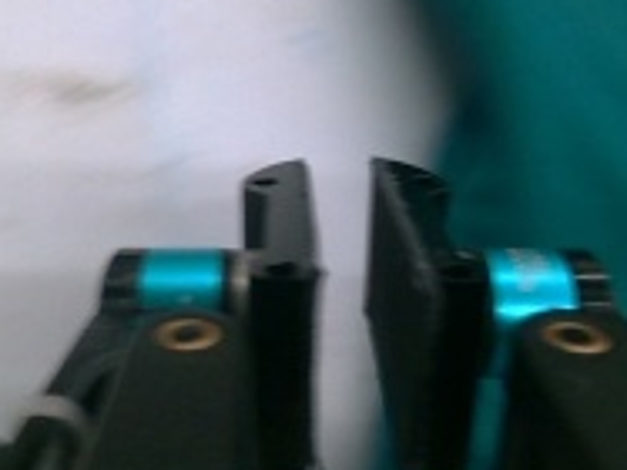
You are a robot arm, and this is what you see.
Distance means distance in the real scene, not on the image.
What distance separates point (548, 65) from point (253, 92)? 6.1 centimeters
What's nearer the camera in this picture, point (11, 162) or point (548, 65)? point (11, 162)
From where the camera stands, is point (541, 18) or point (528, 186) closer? point (528, 186)
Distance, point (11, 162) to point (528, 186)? 9.0 centimeters
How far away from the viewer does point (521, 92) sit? 14.5 centimeters
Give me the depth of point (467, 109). 15.5 centimeters
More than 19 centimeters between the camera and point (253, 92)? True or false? false
